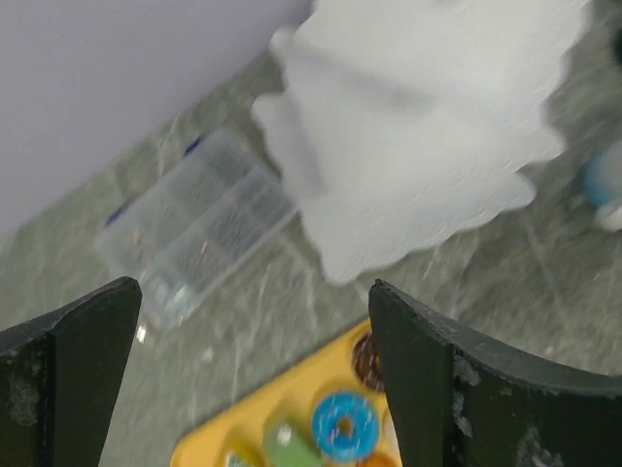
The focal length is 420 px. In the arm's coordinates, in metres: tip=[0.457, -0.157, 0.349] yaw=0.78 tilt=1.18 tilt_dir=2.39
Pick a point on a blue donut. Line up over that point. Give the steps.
Blue donut: pixel (343, 409)
Going straight down, the gripper lands at: (294, 338)
Offset right in the image ≈ 0.048 m
Offset up in the image ≈ -0.070 m
Image right, in the arm's axes = (cos(yaw), sin(yaw)) = (cos(0.78), sin(0.78)) = (0.711, 0.703)
Image up, in the arm's axes = (-sin(yaw), cos(yaw)) = (-0.703, 0.711)
Move = offset right × image right + offset up × image up = 0.048 × (0.711, 0.703) + (-0.070) × (-0.703, 0.711) = (0.083, -0.016) m
New position = tip + move = (0.457, -0.157) + (0.083, -0.016) = (0.540, -0.173) m
Distance to move = √(0.083² + (-0.016)²) = 0.085 m
Already lined up (within 0.02 m)? 0.085 ≥ 0.02, so no
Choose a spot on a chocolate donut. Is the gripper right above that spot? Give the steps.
Chocolate donut: pixel (362, 354)
Going straight down, the gripper lands at: (294, 338)
Offset right in the image ≈ 0.072 m
Offset up in the image ≈ -0.017 m
Image right, in the arm's axes = (cos(yaw), sin(yaw)) = (cos(0.78), sin(0.78)) = (0.711, 0.703)
Image up, in the arm's axes = (-sin(yaw), cos(yaw)) = (-0.703, 0.711)
Move = offset right × image right + offset up × image up = 0.072 × (0.711, 0.703) + (-0.017) × (-0.703, 0.711) = (0.063, 0.039) m
New position = tip + move = (0.457, -0.157) + (0.063, 0.039) = (0.520, -0.118) m
Distance to move = √(0.063² + 0.039²) = 0.074 m
Lined up (within 0.02 m)? 0.074 ≥ 0.02, so no
